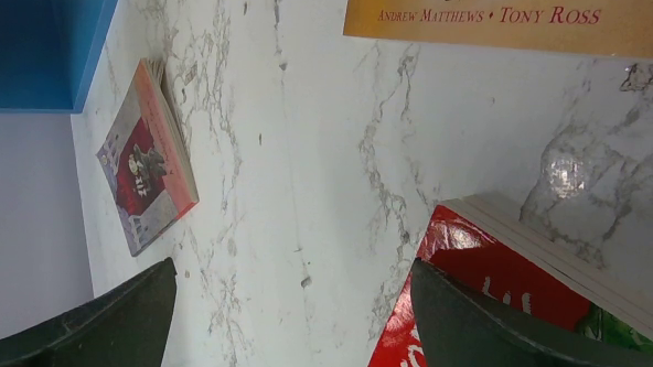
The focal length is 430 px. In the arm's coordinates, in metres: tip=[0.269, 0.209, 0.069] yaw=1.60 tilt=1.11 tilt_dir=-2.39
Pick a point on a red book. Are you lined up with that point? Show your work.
Red book: at (522, 270)
Spot straight below the gripper: (402, 249)
Error right in the image ≈ 0.062 m
Error up in the image ≈ 0.007 m (measured in the arm's xy plane; from this camera angle, the point appears below the landing spot)
Image right, in the arm's axes = (cos(yaw), sin(yaw)) = (cos(1.60), sin(1.60)) = (-0.029, 1.000)
Image up, in the arm's axes = (-sin(yaw), cos(yaw)) = (-1.000, -0.029)
Move = error right × image right + error up × image up = 0.062 × (-0.029, 1.000) + 0.007 × (-1.000, -0.029) = (-0.009, 0.062) m
New position = tip + move = (0.269, 0.209) + (-0.009, 0.062) = (0.260, 0.271) m
Distance to move = √((-0.009)² + 0.062²) = 0.063 m
Lined up (within 0.02 m)? 0.063 ≥ 0.02, so no
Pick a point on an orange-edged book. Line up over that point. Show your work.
Orange-edged book: at (143, 158)
Spot straight below the gripper: (402, 249)
Error right in the image ≈ -0.291 m
Error up in the image ≈ 0.039 m
Image right, in the arm's axes = (cos(yaw), sin(yaw)) = (cos(1.60), sin(1.60)) = (-0.029, 1.000)
Image up, in the arm's axes = (-sin(yaw), cos(yaw)) = (-1.000, -0.029)
Move = error right × image right + error up × image up = -0.291 × (-0.029, 1.000) + 0.039 × (-1.000, -0.029) = (-0.031, -0.292) m
New position = tip + move = (0.269, 0.209) + (-0.031, -0.292) = (0.238, -0.083) m
Distance to move = √((-0.031)² + (-0.292)²) = 0.294 m
Lined up already (within 0.02 m)? 0.294 ≥ 0.02, so no
